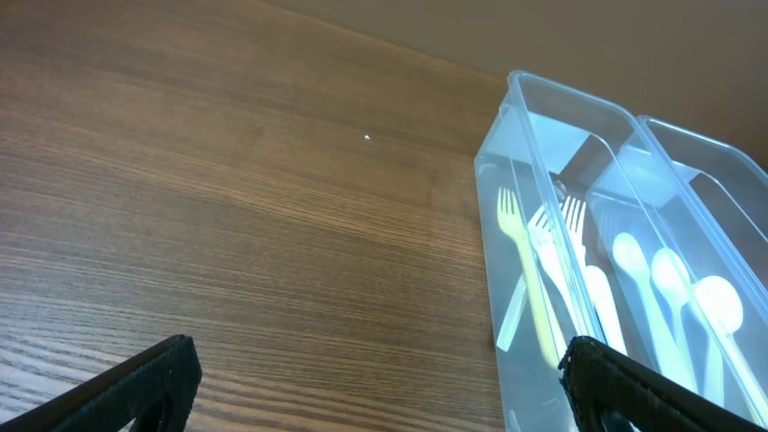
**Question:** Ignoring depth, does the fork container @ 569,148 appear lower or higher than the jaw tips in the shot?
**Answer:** Higher

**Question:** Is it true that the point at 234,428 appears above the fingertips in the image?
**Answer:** No

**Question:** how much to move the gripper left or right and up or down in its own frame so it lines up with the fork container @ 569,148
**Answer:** Right 19.1 cm, down 4.0 cm

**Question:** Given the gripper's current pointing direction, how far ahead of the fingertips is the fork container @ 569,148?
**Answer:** 32.1 cm

